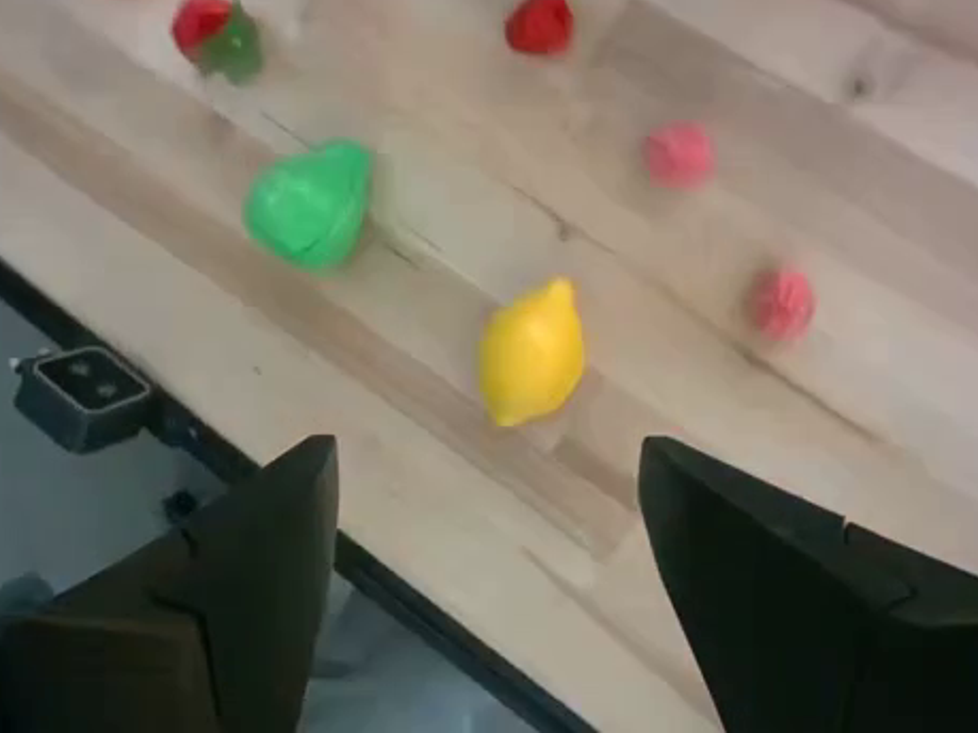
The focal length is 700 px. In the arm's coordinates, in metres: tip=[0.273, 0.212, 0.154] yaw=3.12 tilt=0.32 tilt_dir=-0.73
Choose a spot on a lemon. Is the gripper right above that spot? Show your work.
Lemon: pixel (533, 350)
Going straight down, the gripper lands at: (579, 330)
Offset right in the image ≈ -0.017 m
Offset up in the image ≈ -0.007 m
Image right, in the arm's axes = (cos(yaw), sin(yaw)) = (cos(3.12), sin(3.12)) = (-1.000, 0.022)
Image up, in the arm's axes = (-sin(yaw), cos(yaw)) = (-0.022, -1.000)
Move = offset right * image right + offset up * image up = -0.017 * (-1.000, 0.022) + (-0.007) * (-0.022, -1.000) = (0.017, 0.007) m
New position = tip + move = (0.273, 0.212) + (0.017, 0.007) = (0.290, 0.219) m
Distance to move = sqrt(0.017^2 + 0.007^2) = 0.018 m
Lined up (within 0.02 m)? 0.018 < 0.02, so yes
